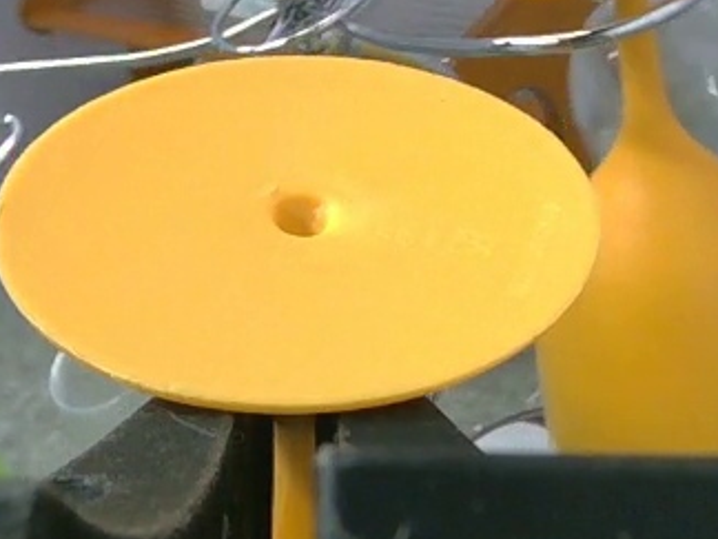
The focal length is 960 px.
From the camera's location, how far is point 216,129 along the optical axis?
0.131 m

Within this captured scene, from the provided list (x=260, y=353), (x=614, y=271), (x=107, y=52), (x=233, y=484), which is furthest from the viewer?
(x=107, y=52)

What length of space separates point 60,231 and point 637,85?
15.3cm

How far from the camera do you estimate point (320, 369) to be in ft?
0.321

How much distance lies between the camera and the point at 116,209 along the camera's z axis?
117mm

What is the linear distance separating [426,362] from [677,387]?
6.25 inches

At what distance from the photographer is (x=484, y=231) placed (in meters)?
0.117

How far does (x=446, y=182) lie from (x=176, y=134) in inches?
1.47

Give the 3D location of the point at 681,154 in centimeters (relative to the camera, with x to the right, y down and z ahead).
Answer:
(7.9, -2.9, 23.6)

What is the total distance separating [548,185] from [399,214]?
2.0 cm

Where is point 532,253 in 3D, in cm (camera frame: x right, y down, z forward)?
(2.1, -0.2, 11.4)

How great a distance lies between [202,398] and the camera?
95mm

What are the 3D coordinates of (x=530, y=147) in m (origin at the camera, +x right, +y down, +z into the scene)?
(0.023, -0.017, 0.130)

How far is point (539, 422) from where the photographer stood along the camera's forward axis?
0.522 m

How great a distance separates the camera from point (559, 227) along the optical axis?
0.386 ft

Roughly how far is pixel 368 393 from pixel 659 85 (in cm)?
15.7

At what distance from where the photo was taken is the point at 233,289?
0.108m

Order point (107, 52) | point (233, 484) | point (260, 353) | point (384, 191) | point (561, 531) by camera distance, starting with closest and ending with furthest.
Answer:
point (561, 531) → point (233, 484) → point (260, 353) → point (384, 191) → point (107, 52)

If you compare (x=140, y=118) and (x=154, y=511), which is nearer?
(x=154, y=511)

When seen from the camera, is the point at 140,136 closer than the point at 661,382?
Yes

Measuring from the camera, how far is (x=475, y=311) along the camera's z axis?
0.106 metres
